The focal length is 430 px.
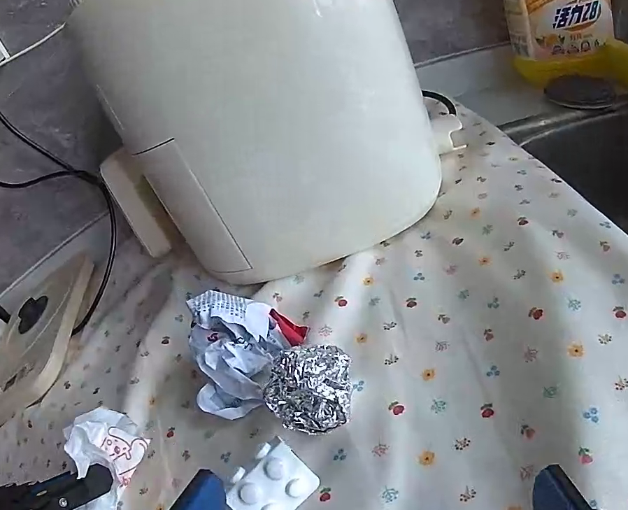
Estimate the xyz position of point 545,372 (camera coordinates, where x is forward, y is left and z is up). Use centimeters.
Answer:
(17.0, -10.6, -5.0)

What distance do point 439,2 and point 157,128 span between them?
14.56 inches

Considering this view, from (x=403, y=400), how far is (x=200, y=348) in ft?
0.372

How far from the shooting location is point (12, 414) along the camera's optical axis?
336mm

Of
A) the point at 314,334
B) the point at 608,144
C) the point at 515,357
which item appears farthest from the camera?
the point at 608,144

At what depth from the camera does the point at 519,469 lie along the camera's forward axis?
15.0cm

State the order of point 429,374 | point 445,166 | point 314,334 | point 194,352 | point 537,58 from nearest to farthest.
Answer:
point 429,374, point 194,352, point 314,334, point 445,166, point 537,58

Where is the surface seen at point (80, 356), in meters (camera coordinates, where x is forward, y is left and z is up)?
(0.360, 0.226, -0.083)

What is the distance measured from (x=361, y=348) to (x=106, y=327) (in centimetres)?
26.6

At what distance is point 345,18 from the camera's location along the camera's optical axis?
216 millimetres

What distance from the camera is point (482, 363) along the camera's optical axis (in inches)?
7.89

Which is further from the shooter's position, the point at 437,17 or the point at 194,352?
the point at 437,17

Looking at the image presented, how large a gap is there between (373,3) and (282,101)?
80 mm

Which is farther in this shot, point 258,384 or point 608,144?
point 608,144

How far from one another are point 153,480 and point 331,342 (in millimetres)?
143

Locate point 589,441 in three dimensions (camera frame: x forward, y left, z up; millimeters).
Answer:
(136, -111, -71)

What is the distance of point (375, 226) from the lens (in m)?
0.290

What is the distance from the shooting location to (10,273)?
0.515 meters

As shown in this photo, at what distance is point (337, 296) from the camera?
27.4cm

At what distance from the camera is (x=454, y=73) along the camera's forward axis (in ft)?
1.543

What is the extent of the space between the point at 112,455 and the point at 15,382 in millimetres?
239

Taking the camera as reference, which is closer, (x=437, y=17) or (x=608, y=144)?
(x=608, y=144)

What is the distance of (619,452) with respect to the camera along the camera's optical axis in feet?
0.419
